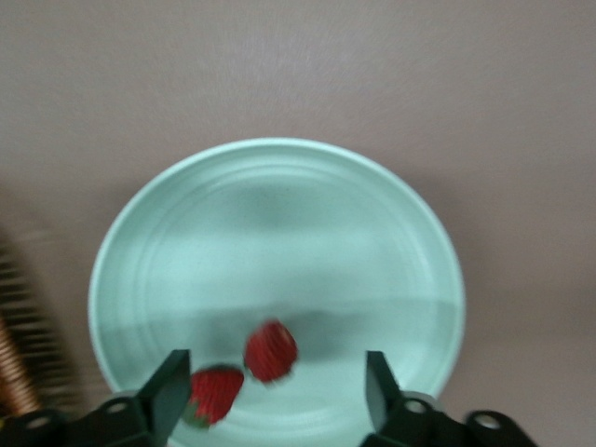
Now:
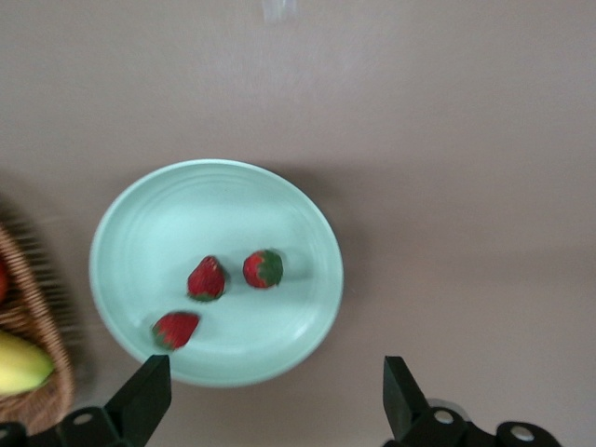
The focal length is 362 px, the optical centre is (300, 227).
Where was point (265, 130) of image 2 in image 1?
[348, 101]
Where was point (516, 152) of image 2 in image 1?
out of view
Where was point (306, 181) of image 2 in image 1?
[405, 176]
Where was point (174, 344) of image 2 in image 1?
[210, 418]
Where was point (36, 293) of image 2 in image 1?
[6, 347]
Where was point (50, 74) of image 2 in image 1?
[34, 19]
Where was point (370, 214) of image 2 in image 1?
[492, 224]
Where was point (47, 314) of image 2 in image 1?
[23, 377]
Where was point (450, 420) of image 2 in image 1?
on the gripper
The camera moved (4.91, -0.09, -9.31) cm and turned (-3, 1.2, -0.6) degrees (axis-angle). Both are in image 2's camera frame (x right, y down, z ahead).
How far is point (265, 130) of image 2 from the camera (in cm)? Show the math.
Match in image 1: (348, 101)
Lens distortion: small
Corrected for the turn = (348, 101) rotated by (3, -1.2, 0.6) degrees = (343, 80)
Shift in x = 343 - 265 = 78 px
Pixels from centre = 343 - 300 = 43 px
Depth = (focal length * move right - pixels from centre * move ahead) / shift = (362 * 4.91 - 43 * (-9.31)) / 78 = (1777.42 - (-400.33)) / 78 = 2177.75 / 78 = 27.9 cm
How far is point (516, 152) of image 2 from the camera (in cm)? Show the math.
Match in image 1: out of view, so can't triangulate
Depth: about 29.3 cm
